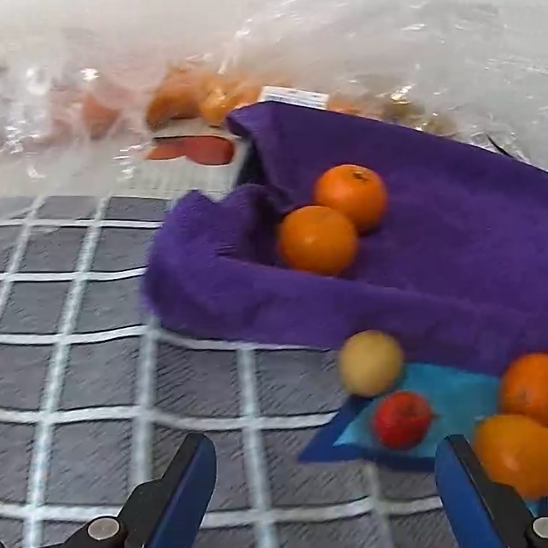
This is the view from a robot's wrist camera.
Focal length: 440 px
Which side of the small red fruit at <402, 419>, right or left as the camera sees it, would you poke so that it slides farther from the small orange at <315, 236>? -> Left
To hold on to the pale yellow-tan fruit at <370, 361> for as long as possible while panning, which way should the camera go, left or right? -> Right
